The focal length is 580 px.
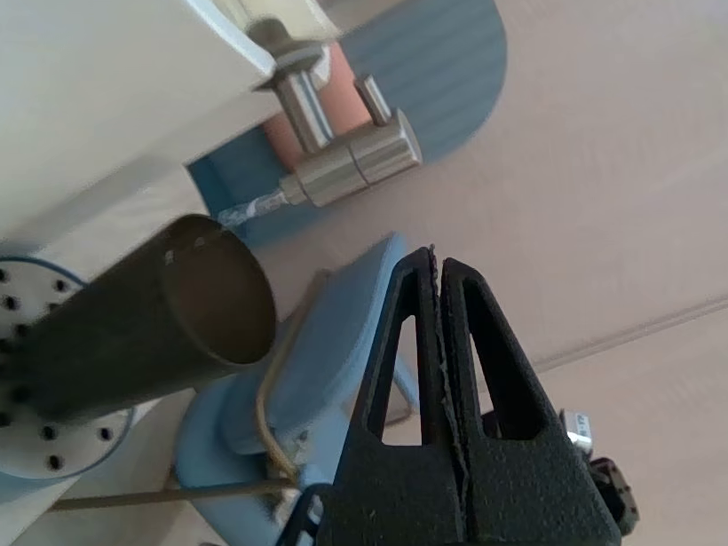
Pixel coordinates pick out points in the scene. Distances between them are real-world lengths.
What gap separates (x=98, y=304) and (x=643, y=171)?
114.0 centimetres

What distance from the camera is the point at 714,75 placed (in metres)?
1.08

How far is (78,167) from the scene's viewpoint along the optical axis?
0.26m

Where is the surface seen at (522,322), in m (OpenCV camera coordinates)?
(0.362, 0.114, 1.308)

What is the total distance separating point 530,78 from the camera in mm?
1153

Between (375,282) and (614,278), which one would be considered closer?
(375,282)

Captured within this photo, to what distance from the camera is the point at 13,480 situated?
11.30 inches

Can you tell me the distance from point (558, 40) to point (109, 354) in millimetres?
1096

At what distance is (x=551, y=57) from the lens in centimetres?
113.1

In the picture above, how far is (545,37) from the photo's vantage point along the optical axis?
1.12 metres

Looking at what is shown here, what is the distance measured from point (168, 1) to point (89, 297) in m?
0.15

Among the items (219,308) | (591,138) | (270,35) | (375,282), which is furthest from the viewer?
(591,138)

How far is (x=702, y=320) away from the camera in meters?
1.22

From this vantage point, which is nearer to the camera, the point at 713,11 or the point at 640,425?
the point at 713,11

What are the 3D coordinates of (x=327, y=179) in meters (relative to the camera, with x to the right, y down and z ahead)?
(-0.016, -0.040, 0.254)

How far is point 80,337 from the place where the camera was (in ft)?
0.92

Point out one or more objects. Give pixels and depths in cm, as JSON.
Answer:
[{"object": "dark tapered cup", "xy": [148, 323], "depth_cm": 25.8}]

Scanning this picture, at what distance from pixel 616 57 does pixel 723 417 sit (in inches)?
32.68
